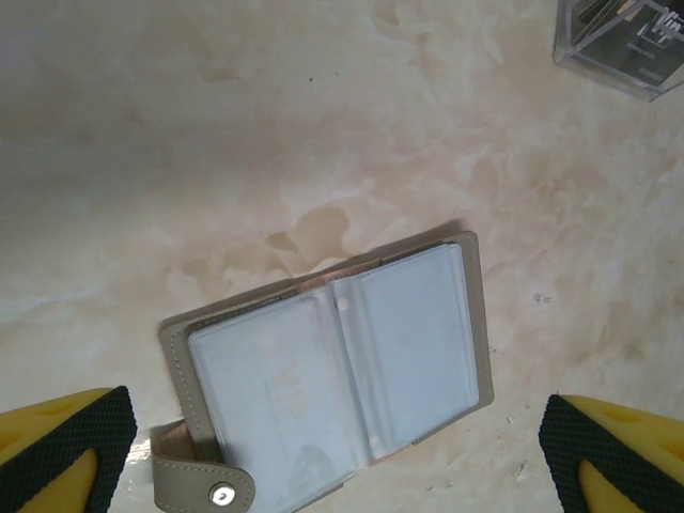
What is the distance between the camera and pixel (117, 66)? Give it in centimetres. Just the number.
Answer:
14.7
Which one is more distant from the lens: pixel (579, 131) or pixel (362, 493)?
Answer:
pixel (579, 131)
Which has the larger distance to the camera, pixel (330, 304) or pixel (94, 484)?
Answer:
pixel (330, 304)
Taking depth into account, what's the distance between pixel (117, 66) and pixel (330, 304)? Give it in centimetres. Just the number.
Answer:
12.3
